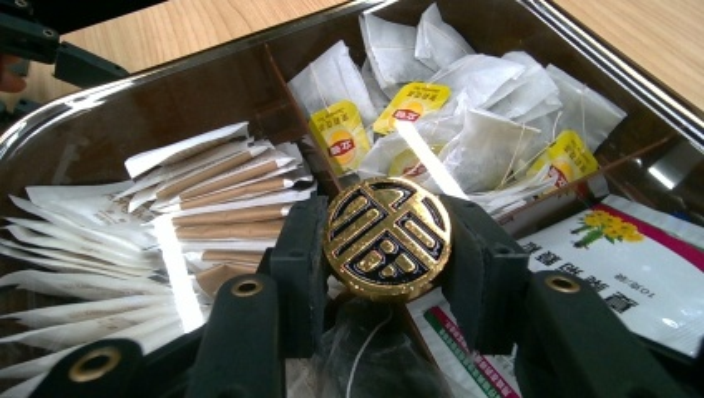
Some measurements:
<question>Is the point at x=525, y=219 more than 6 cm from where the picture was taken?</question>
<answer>yes</answer>
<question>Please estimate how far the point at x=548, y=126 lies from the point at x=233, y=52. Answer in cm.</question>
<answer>14.4</answer>
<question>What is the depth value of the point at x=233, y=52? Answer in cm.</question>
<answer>16.7</answer>
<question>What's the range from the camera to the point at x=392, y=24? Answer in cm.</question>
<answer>18.5</answer>
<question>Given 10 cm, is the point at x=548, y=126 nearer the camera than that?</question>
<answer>no</answer>
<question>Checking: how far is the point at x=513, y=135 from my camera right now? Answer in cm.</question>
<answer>14.4</answer>
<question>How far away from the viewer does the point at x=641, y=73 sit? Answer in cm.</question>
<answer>14.0</answer>
